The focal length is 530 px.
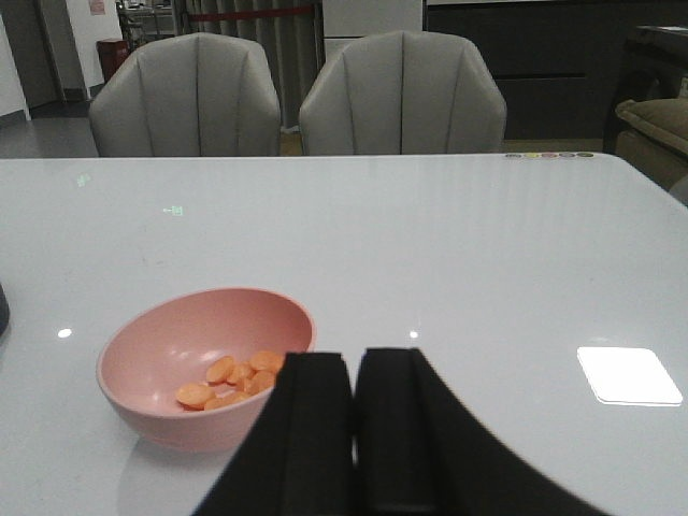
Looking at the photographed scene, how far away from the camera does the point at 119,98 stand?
130.0 centimetres

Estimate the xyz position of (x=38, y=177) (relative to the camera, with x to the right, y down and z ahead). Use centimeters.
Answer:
(-47.9, -10.7, 84.6)

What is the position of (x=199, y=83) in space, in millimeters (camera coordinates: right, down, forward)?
(-360, -414, 1356)

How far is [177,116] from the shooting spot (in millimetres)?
1365

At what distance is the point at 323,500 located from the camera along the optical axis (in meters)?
0.075

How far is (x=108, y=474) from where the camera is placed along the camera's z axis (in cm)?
31.7

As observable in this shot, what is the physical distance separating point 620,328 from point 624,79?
1.792 metres

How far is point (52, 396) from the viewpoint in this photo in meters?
0.381

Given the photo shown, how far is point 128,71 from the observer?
1.313 meters

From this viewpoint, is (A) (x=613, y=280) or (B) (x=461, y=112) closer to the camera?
(A) (x=613, y=280)

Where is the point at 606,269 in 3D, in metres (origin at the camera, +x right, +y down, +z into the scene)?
(0.259, 0.023, 0.519)

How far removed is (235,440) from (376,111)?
107.5 cm

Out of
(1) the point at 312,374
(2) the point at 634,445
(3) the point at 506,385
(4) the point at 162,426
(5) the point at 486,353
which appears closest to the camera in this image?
(1) the point at 312,374

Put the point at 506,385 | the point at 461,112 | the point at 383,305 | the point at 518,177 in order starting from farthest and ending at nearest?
the point at 461,112, the point at 518,177, the point at 383,305, the point at 506,385

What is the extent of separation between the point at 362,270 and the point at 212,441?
0.876 feet

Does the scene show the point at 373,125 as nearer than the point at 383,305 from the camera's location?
No

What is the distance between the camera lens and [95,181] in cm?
82.6

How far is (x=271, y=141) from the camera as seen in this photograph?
1260 millimetres

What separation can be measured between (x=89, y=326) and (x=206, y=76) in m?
1.021

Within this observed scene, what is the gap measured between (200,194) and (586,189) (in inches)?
20.87

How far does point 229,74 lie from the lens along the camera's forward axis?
1.316 meters

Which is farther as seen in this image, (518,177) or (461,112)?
(461,112)

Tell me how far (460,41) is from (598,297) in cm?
91.6
